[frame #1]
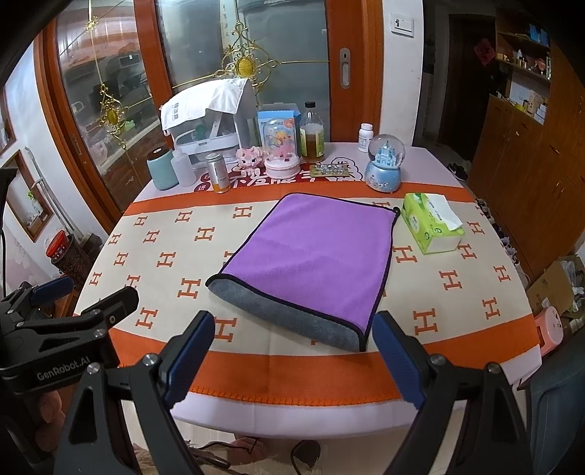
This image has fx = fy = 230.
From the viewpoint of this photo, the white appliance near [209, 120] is 23.8 inches away.
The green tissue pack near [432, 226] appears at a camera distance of 15.2 inches.
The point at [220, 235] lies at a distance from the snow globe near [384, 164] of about 17.5 inches.
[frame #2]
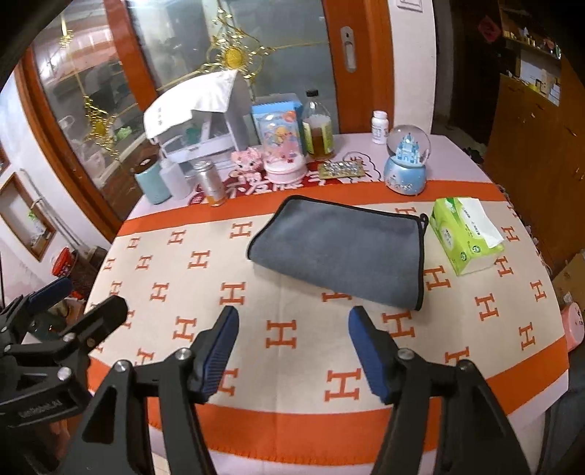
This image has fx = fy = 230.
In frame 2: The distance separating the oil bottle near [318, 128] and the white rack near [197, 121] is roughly 13.5 inches.
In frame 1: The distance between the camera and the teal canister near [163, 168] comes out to 24.2 inches.
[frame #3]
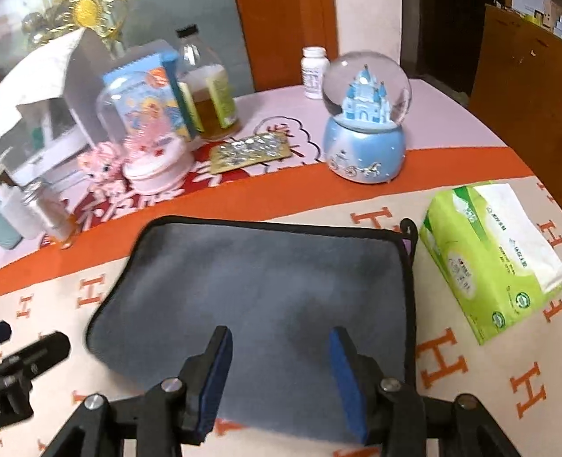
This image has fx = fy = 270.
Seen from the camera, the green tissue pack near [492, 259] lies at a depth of 6.6 inches.
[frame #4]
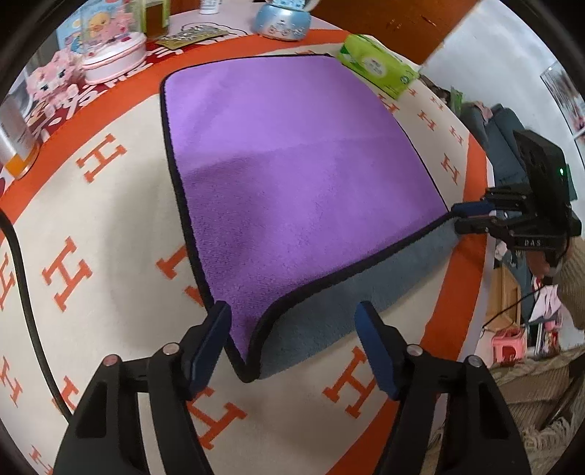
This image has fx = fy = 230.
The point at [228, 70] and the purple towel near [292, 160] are 6.3 inches apart.
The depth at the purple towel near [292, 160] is 7.2 inches.
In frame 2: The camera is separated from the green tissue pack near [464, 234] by 11.4 inches.
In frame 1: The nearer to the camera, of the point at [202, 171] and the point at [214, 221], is the point at [214, 221].
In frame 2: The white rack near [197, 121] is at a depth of 20.5 inches.
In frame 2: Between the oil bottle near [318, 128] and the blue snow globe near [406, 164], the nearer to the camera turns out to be the blue snow globe.
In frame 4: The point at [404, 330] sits 6.9 inches from the camera.
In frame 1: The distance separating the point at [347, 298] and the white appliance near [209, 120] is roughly 26.4 inches.
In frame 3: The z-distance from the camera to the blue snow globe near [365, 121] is 10.8 inches.
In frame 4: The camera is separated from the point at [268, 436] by 4.7 inches.
